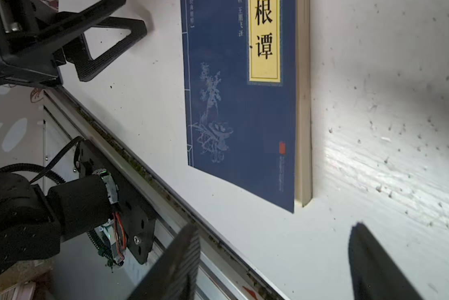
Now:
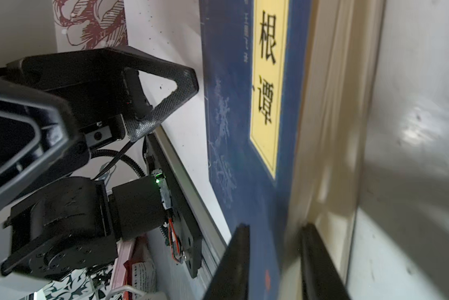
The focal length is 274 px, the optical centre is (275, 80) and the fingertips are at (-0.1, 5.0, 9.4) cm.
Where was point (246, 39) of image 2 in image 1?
[241, 22]
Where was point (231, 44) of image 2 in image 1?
[222, 34]
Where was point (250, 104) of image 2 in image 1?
[248, 58]
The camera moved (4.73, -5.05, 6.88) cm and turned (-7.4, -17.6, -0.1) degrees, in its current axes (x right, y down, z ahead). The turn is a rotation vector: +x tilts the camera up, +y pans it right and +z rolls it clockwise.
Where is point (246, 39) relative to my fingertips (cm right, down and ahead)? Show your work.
In image 1: (241, 22)
Lens distortion: small
Corrected for the turn = (241, 22) rotated by (7.4, 17.6, 0.1) degrees = (326, -17)
Parallax in x = 326 - 246 = 80 px
Pixels from centre = 326 - 275 = 51 px
Depth = (focal length · move right - pixels from centre · move ahead) / parallax = (274 · 4.73 - 51 · 6.88) / 80 = (1296.02 - 350.88) / 80 = 945.14 / 80 = 11.8 cm
Right of the camera = (x - centre x) · depth / focal length = (246 - 275) · 11.8 / 274 = -1.2 cm
Down from the camera = (y - centre y) · depth / focal length = (39 - 80) · 11.8 / 274 = -1.8 cm
From the fingertips = (right, down, depth) - fingertips = (-1.2, -1.8, 11.8) - (-0.1, 5.0, 9.4) = (-1.1, -6.8, 2.4) cm
Between the fingers? no
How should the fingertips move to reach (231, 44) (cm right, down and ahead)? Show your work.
In image 1: (222, 34)
Lens distortion: small
Corrected for the turn = (222, 34) rotated by (7.4, 17.6, 0.1) degrees = (307, -3)
Parallax in x = 307 - 231 = 76 px
Pixels from centre = 307 - 275 = 32 px
Depth = (focal length · move right - pixels from centre · move ahead) / parallax = (274 · 4.73 - 32 · 6.88) / 76 = (1296.02 - 220.16) / 76 = 1075.86 / 76 = 14.2 cm
Right of the camera ≈ -2.3 cm
Down from the camera ≈ -1.7 cm
From the fingertips = (right, down, depth) - fingertips = (-2.3, -1.7, 14.2) - (-0.1, 5.0, 9.4) = (-2.2, -6.7, 4.8) cm
Between the fingers? no
